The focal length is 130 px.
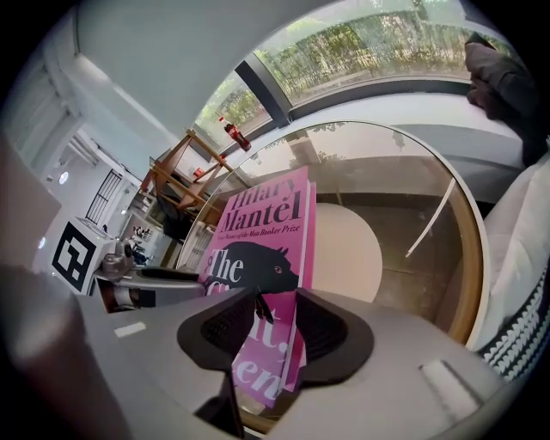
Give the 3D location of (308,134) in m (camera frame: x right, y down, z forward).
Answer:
(0.089, -0.230, 0.299)

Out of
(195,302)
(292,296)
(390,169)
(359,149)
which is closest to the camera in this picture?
(195,302)

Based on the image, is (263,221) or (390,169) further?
(390,169)

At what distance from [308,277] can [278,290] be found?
0.03 meters

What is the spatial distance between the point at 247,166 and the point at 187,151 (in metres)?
1.00

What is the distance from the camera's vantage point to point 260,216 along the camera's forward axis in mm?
144

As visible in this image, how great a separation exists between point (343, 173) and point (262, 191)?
25.5cm

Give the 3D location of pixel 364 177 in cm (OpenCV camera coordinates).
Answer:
(20.8, -10.3, 25.8)

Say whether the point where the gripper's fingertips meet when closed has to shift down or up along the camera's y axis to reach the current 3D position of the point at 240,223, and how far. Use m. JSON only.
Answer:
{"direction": "up", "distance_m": 0.050}

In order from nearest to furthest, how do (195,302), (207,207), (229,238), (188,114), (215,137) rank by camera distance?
(195,302) < (229,238) < (207,207) < (188,114) < (215,137)

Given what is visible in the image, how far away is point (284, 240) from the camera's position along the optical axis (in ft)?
0.40

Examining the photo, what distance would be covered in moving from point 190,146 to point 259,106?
761 millimetres

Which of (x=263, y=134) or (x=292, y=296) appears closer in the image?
(x=292, y=296)

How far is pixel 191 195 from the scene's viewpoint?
1.718 feet

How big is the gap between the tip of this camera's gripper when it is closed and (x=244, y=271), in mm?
37

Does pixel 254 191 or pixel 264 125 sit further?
pixel 264 125

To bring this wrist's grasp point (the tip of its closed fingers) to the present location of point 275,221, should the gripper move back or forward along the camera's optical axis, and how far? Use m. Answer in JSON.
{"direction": "forward", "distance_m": 0.026}

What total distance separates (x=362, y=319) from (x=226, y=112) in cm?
114.7

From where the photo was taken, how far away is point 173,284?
0.376ft

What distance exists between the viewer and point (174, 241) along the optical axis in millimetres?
1561

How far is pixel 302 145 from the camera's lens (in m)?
0.33

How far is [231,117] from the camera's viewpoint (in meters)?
0.77

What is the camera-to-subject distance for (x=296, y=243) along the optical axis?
0.12 meters

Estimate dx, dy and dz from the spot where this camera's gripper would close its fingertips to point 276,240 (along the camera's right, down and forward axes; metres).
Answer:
(0.008, -0.035, 0.018)

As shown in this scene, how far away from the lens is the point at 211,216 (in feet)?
1.40

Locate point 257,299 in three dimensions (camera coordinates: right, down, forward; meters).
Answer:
(-0.017, 0.073, 0.111)

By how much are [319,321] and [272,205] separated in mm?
113
